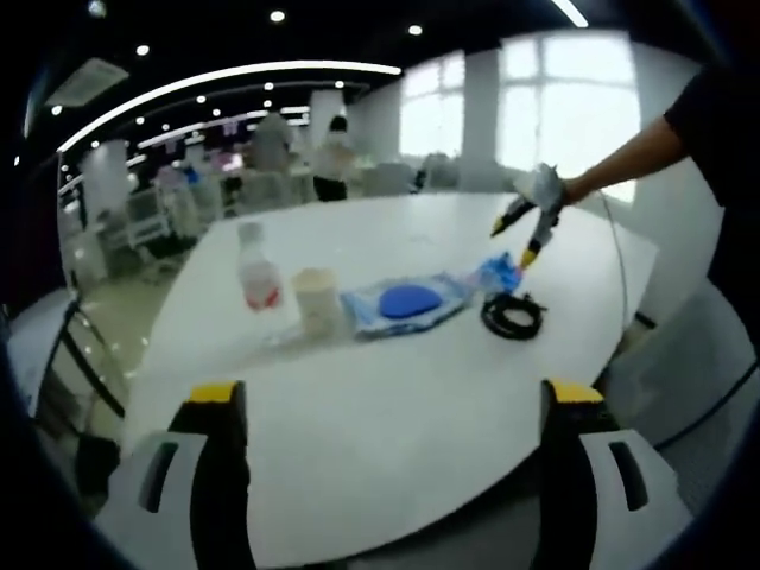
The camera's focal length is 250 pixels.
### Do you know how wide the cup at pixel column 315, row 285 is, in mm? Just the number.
51

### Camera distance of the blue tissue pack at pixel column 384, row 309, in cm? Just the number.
39.2

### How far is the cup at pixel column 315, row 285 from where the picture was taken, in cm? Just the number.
31.9

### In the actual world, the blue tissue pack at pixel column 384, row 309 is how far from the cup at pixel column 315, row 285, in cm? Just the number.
12.0

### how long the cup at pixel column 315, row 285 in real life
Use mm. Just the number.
97

